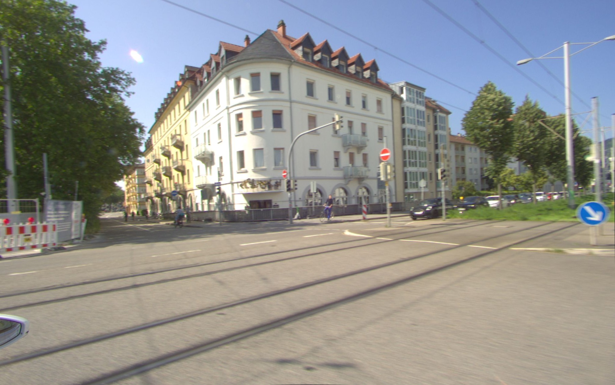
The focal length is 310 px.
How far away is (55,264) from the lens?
322 inches

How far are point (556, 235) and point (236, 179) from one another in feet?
82.8

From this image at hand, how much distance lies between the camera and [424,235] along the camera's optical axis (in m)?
11.8

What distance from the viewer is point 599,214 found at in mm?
7985

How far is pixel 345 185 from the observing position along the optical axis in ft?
113

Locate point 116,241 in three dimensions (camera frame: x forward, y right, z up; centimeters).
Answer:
(1472, -897, -194)

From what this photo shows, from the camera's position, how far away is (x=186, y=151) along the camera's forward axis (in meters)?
45.6

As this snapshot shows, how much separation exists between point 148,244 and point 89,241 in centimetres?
523

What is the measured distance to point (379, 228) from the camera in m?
15.8

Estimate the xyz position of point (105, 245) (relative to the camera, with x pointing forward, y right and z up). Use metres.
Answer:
(13.09, -8.42, -1.87)

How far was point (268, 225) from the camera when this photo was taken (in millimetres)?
21906

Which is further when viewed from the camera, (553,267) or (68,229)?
(68,229)

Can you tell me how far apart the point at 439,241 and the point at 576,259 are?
345 centimetres

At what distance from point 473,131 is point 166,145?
5252 cm

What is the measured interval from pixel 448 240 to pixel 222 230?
13.4 metres

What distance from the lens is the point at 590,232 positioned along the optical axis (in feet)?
36.3

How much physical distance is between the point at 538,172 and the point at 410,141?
14.9 m

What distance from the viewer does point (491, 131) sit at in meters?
23.4

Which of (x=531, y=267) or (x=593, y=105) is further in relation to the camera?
(x=593, y=105)

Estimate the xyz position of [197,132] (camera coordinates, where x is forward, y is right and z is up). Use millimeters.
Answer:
(40139, -14150, 8128)

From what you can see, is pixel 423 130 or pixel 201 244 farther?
pixel 423 130

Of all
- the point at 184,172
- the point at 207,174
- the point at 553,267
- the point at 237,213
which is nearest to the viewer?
the point at 553,267

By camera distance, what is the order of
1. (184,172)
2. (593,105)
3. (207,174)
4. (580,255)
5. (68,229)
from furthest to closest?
(184,172) > (207,174) > (68,229) > (593,105) > (580,255)
